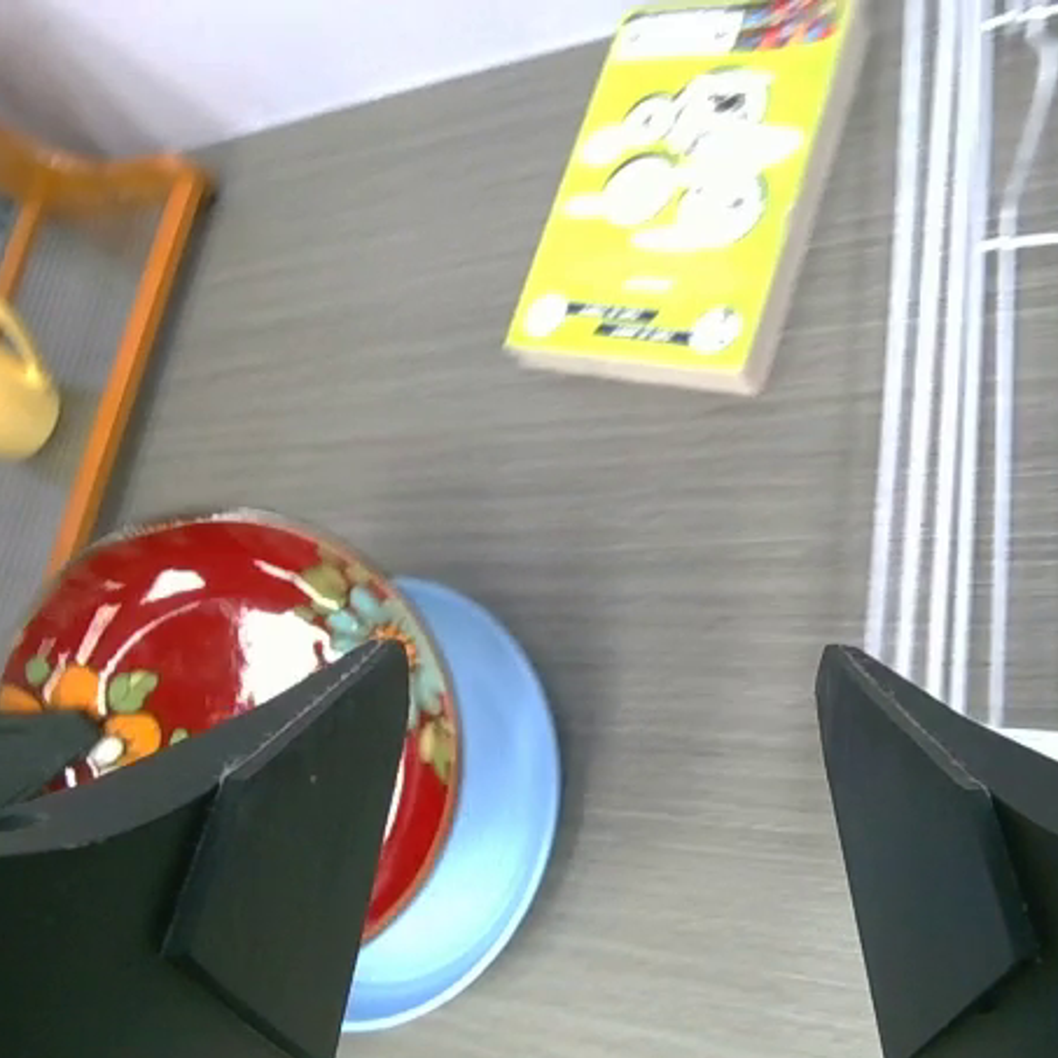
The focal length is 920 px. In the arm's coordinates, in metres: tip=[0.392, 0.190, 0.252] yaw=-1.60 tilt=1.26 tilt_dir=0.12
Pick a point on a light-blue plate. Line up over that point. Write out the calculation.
Light-blue plate: pixel (468, 909)
Going straight down, the gripper lands at: (870, 797)
Offset right in the picture ≈ -0.166 m
Offset up in the picture ≈ -0.041 m
Picture right, in the arm's axes = (cos(yaw), sin(yaw)) = (cos(-1.60), sin(-1.60)) = (-0.029, -1.000)
Picture up, in the arm's axes = (-sin(yaw), cos(yaw)) = (1.000, -0.029)
Move = offset right * picture right + offset up * picture up = -0.166 * (-0.029, -1.000) + (-0.041) * (1.000, -0.029) = (-0.036, 0.167) m
Goal = tip + move = (0.392, 0.190) + (-0.036, 0.167) = (0.356, 0.357) m
Length of the move = sqrt((-0.036)^2 + 0.167^2) = 0.171 m
Lined up already (within 0.02 m)? 0.171 >= 0.02, so no
